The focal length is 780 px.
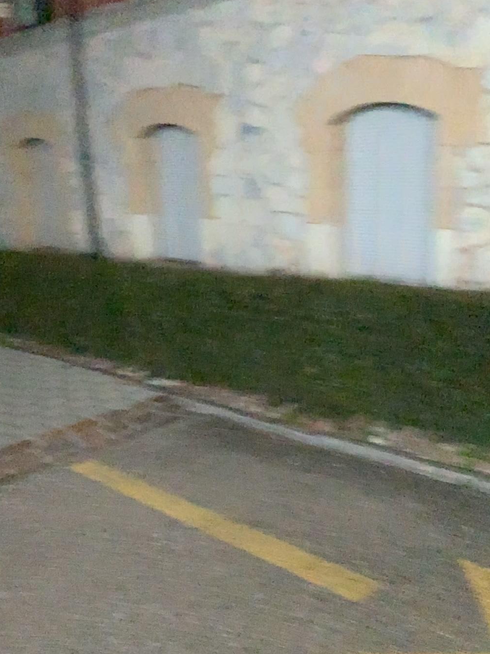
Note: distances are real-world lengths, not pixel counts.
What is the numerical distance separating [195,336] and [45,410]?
104 centimetres

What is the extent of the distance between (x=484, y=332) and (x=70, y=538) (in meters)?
1.99

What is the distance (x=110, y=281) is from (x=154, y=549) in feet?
7.50

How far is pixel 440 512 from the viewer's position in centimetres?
323

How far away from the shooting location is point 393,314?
3.67 m

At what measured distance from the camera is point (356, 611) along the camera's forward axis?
2551mm

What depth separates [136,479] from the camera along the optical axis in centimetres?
377

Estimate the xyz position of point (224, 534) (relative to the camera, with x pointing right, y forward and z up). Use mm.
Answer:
(-85, 3181, -861)

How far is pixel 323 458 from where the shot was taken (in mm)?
3870

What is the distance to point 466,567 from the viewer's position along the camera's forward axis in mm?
2797

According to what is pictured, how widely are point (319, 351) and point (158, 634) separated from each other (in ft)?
6.12

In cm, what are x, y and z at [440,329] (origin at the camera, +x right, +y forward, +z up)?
(88, 354, -1)

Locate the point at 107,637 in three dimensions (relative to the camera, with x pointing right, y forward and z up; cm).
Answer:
(-45, 250, -102)

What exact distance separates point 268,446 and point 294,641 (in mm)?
1687

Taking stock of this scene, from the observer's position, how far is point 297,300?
3970 mm

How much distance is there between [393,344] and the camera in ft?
12.2

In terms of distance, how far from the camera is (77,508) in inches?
139
